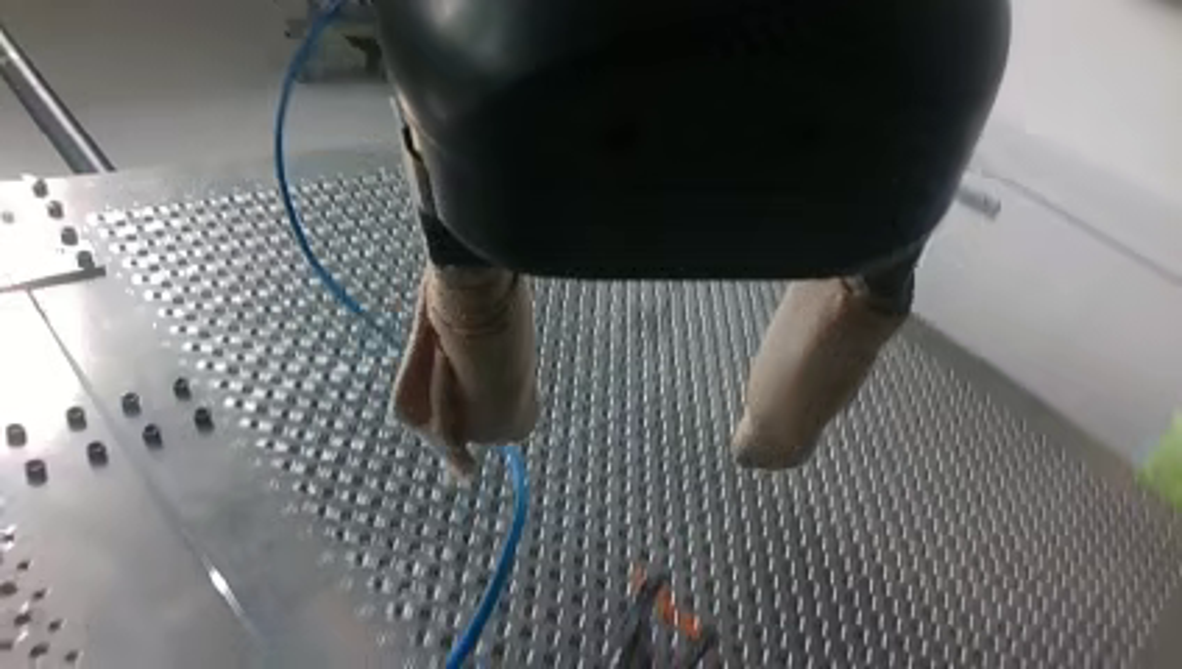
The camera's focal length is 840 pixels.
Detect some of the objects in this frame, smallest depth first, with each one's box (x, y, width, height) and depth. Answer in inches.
1. black bolt: [25, 460, 22, 25]; 18.0 in
2. metal rod: [0, 25, 114, 148]; 29.5 in

